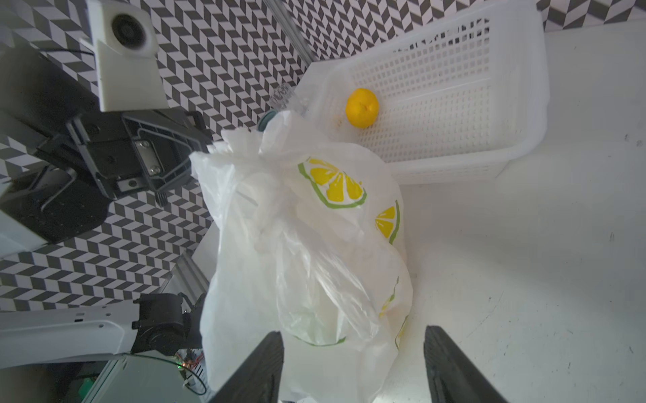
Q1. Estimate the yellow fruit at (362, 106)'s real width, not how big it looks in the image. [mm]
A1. 69 mm

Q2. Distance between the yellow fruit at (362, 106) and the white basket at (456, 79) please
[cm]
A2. 17.6 cm

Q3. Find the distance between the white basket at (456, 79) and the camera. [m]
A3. 0.417 m

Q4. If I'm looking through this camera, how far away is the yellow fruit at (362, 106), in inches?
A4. 18.4 in

